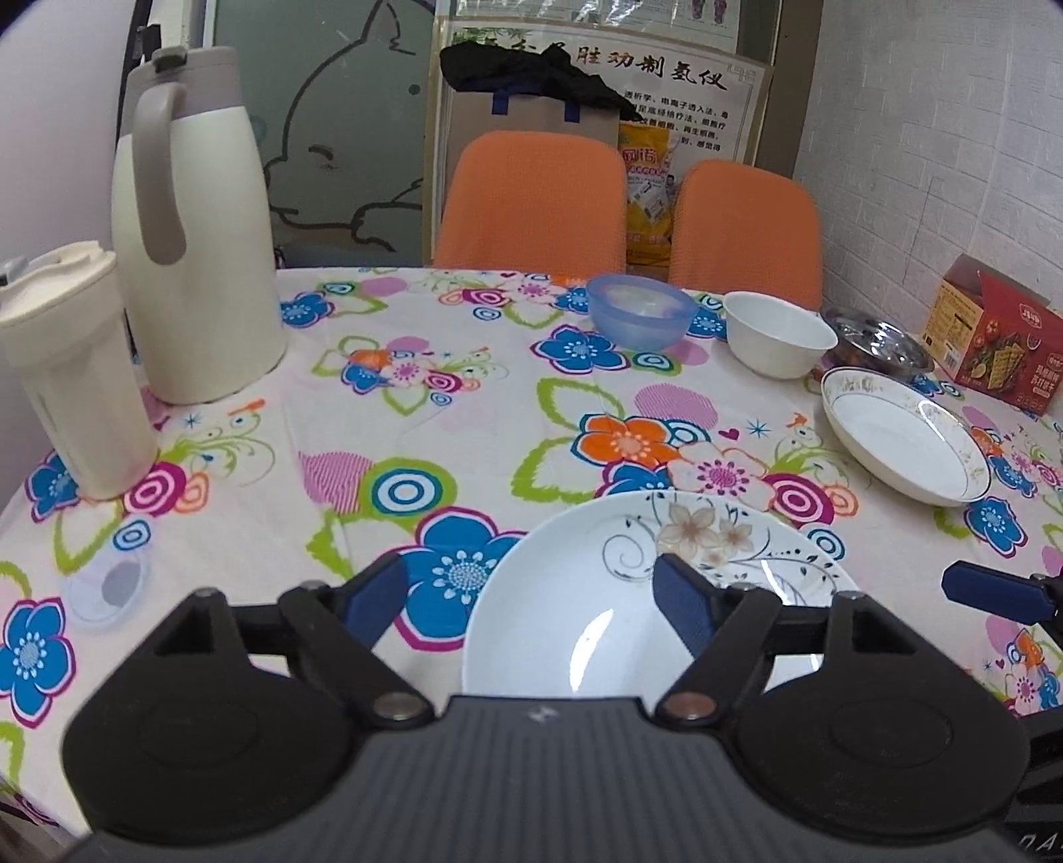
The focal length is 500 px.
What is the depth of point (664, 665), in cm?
18.8
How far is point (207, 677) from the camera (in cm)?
5.5
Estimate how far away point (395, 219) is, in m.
1.394
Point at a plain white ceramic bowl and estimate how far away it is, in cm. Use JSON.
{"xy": [784, 342], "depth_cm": 37.4}
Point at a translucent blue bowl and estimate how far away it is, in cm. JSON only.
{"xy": [651, 328], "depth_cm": 38.8}
